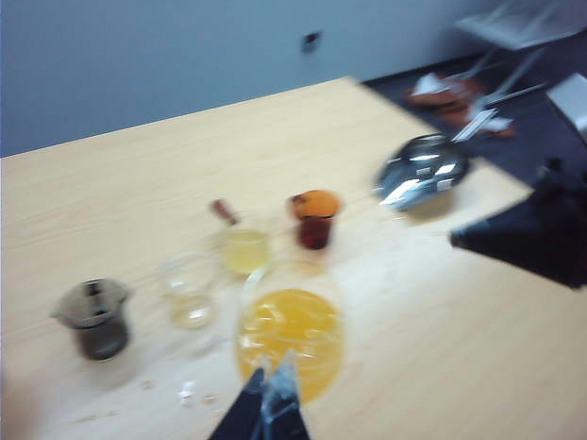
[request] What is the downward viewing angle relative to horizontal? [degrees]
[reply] 42
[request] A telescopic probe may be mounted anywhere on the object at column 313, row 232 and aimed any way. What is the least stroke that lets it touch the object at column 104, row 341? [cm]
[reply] 23.5
